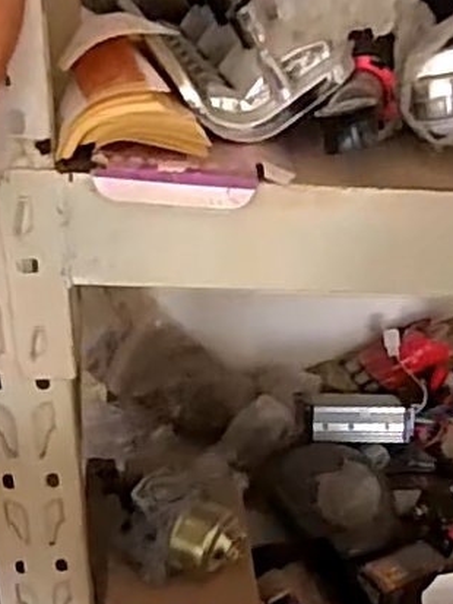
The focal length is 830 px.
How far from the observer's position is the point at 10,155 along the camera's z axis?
36.0 centimetres

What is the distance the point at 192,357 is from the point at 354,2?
0.632 metres

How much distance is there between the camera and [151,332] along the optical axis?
950 mm

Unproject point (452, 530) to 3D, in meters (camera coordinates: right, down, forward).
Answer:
(0.221, 0.222, 0.774)

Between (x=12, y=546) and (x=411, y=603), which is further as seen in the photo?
(x=411, y=603)

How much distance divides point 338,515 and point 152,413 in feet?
0.838

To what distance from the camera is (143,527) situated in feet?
1.672

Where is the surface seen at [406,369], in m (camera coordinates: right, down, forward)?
(0.208, 0.077, 0.942)

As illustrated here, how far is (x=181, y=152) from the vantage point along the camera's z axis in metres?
0.386

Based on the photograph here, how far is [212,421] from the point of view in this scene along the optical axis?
91.5 centimetres

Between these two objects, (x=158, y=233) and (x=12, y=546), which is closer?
(x=158, y=233)

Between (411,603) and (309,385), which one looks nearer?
(411,603)

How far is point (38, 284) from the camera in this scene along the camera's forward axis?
38.4cm

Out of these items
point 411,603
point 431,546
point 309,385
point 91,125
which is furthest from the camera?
point 309,385

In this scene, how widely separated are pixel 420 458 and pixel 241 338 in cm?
26.1

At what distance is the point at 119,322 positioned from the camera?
2.966ft

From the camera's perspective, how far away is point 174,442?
89.5 centimetres

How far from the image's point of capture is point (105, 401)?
0.869 m

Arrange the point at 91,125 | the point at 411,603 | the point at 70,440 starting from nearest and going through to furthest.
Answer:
the point at 91,125, the point at 70,440, the point at 411,603

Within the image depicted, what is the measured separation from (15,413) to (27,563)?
102mm

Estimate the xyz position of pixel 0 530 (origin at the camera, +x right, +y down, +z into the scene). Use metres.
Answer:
(-0.121, 0.123, 0.443)

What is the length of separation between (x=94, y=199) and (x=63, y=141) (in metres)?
0.025

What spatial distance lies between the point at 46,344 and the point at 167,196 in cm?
9.3
